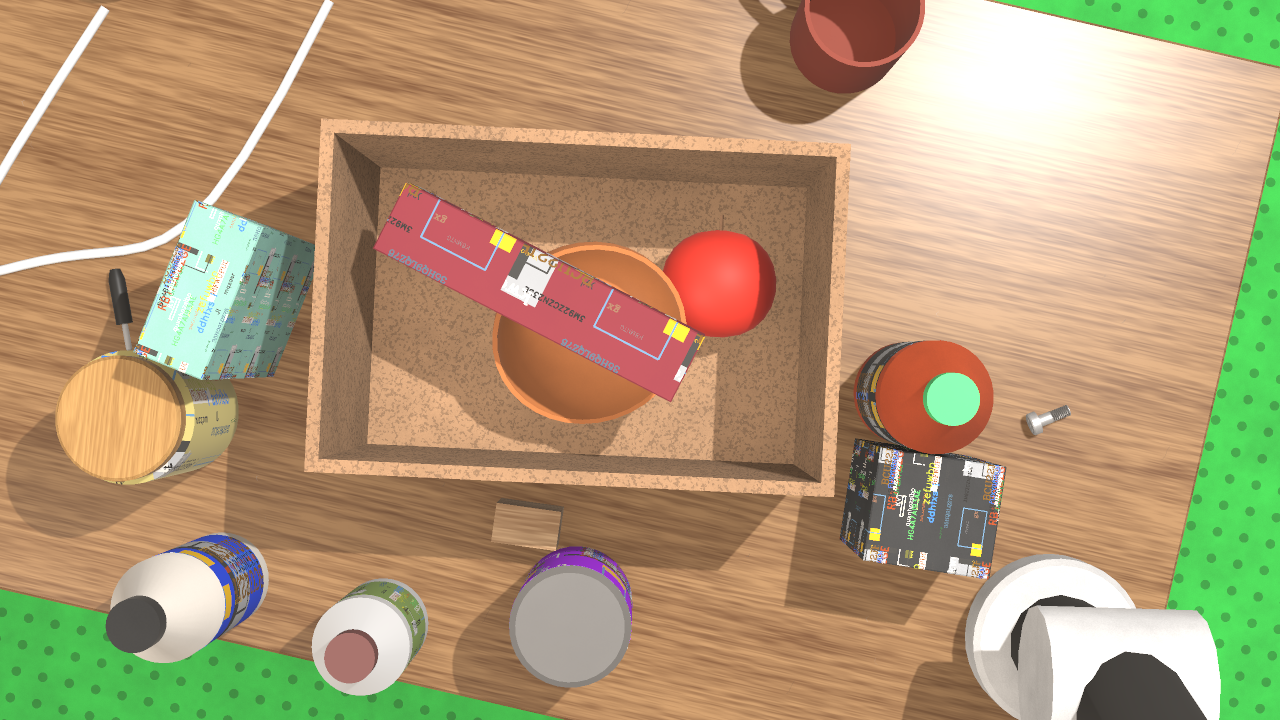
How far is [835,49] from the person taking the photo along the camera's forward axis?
3.600ft

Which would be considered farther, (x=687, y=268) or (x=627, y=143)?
(x=687, y=268)

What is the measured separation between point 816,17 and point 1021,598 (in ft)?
1.329

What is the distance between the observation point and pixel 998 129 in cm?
110.1

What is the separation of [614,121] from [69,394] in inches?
15.32

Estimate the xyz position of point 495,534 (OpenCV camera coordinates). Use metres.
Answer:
(-0.093, 0.113, 1.062)

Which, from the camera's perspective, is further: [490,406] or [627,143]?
[490,406]

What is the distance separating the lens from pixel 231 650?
1921 millimetres

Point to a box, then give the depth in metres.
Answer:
(922, 509), 0.983 metres

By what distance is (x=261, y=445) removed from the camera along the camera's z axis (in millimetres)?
1101

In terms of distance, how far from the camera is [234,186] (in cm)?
110.1

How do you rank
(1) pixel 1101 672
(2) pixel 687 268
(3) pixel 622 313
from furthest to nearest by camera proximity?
(2) pixel 687 268 → (3) pixel 622 313 → (1) pixel 1101 672

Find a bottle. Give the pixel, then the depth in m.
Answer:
(924,395), 0.938 m

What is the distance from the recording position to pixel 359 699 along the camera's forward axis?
1.921 metres

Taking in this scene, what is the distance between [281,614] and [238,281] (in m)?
0.281

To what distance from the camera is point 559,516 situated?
1062 millimetres

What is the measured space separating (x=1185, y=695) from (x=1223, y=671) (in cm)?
113.5

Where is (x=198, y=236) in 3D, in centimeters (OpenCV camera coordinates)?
(-24.7, -6.9, 92.0)

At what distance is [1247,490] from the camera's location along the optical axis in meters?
1.921
